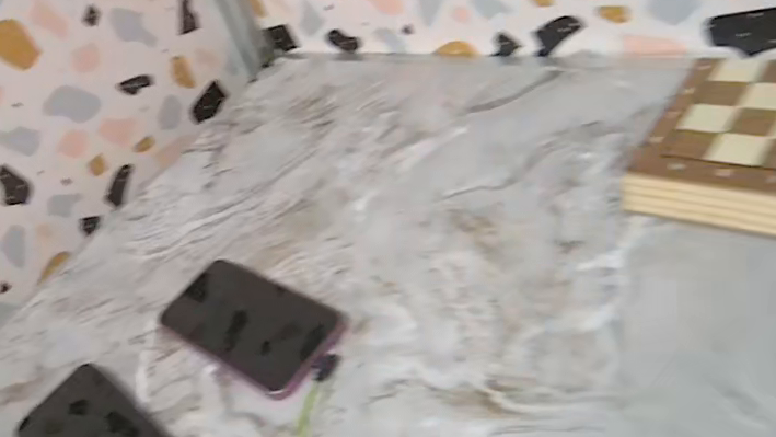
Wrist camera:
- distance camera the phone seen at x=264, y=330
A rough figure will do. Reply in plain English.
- The z-distance from the camera to the phone seen at x=264, y=330 is 504 mm.
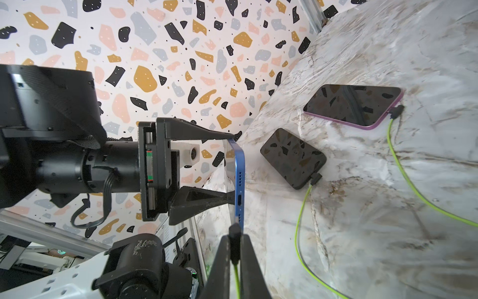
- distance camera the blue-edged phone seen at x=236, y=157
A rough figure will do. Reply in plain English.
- The z-distance from the camera to the blue-edged phone seen at x=236, y=157 is 126 mm.
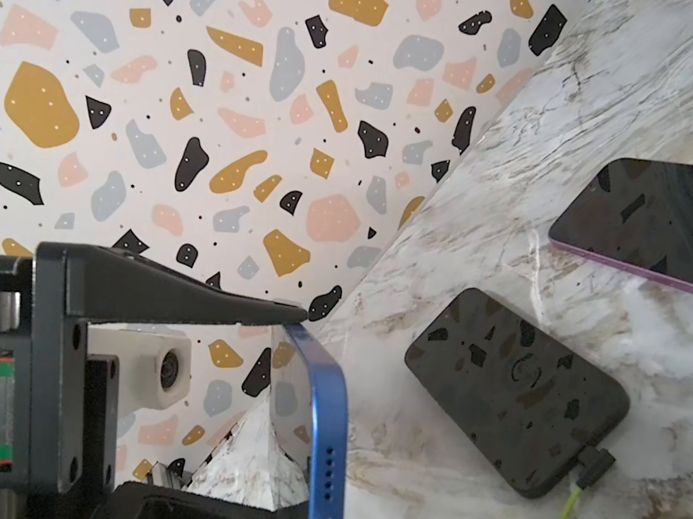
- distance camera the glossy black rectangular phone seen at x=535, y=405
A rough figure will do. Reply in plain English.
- The z-distance from the camera to the glossy black rectangular phone seen at x=535, y=405 is 282 mm.
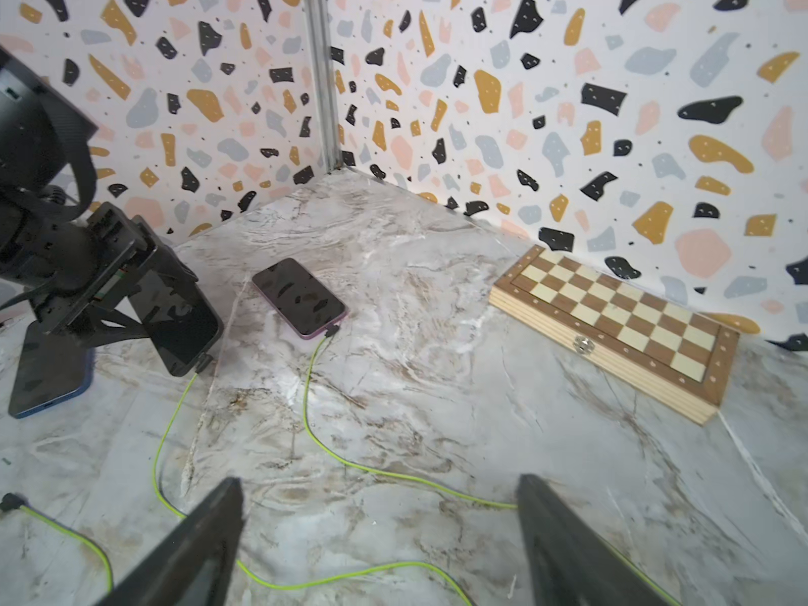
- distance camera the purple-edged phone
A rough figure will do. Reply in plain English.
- The z-distance from the camera to the purple-edged phone is 454 mm.
